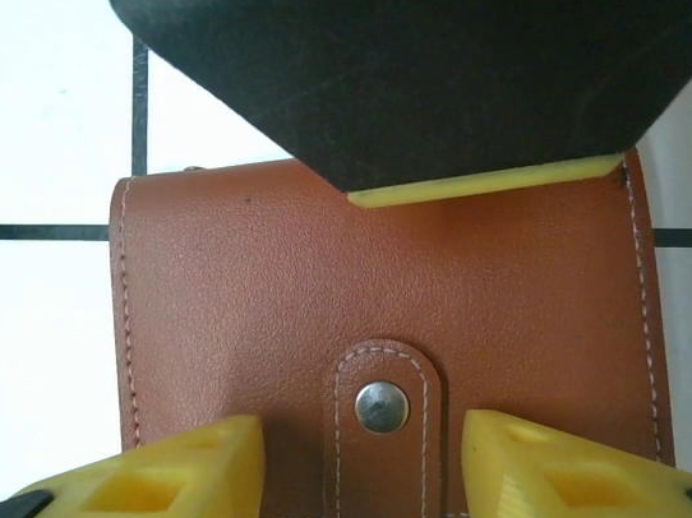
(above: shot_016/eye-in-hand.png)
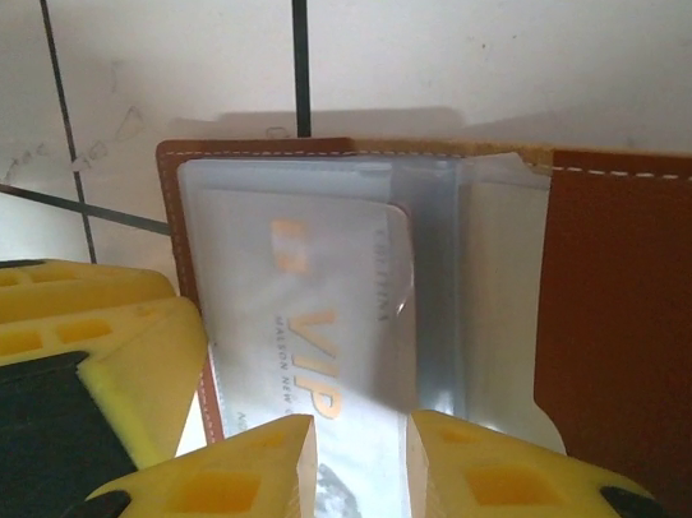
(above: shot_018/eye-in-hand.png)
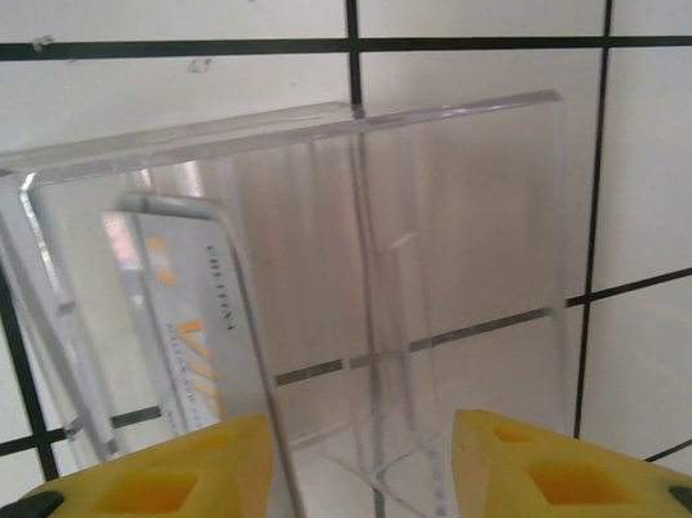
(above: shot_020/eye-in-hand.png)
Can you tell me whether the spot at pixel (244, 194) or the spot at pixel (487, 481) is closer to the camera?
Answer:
spot at pixel (487, 481)
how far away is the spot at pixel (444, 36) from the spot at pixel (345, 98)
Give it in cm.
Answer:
3.9
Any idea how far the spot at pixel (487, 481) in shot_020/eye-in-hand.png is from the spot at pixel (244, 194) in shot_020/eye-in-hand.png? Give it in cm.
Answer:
10.1
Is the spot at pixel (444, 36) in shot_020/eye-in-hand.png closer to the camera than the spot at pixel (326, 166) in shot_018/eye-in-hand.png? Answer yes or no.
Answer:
No
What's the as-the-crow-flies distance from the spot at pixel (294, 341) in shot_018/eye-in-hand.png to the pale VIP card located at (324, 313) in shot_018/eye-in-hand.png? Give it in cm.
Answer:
1.3
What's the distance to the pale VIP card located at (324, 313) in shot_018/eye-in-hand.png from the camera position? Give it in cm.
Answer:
10.5
